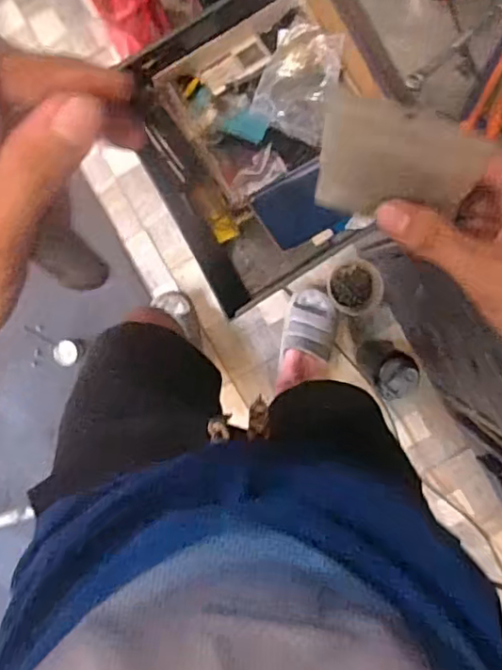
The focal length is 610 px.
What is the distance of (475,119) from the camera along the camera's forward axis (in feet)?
1.578

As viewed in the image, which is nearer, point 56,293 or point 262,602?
point 262,602

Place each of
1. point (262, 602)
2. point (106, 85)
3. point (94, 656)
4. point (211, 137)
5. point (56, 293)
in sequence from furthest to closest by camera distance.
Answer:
point (56, 293) > point (211, 137) > point (262, 602) > point (94, 656) > point (106, 85)

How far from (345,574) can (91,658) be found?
0.483 feet

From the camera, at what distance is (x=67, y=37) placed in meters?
1.373

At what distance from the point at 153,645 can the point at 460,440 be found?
1.271 metres

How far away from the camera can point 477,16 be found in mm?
497

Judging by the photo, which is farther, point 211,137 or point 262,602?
point 211,137

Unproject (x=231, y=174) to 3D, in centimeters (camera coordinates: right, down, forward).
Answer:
(-2.4, -19.9, 74.5)

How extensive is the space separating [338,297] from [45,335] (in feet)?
2.242

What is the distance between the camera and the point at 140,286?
1459 millimetres

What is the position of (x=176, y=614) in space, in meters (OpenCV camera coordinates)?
(-0.036, 0.136, 0.311)

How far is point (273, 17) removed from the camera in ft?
2.444

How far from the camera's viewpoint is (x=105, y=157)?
4.662ft

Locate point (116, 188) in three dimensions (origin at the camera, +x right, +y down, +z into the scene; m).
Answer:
(-0.318, -0.349, 1.437)

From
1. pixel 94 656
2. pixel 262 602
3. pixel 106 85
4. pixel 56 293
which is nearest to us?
pixel 106 85

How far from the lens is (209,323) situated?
56.39 inches

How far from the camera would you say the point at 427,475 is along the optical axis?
4.797ft

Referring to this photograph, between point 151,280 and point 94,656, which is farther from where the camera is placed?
point 151,280

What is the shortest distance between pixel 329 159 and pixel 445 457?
1.268 m

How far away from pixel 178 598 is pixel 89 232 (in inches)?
48.27

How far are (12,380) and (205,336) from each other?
458mm

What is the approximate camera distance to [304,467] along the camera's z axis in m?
0.544
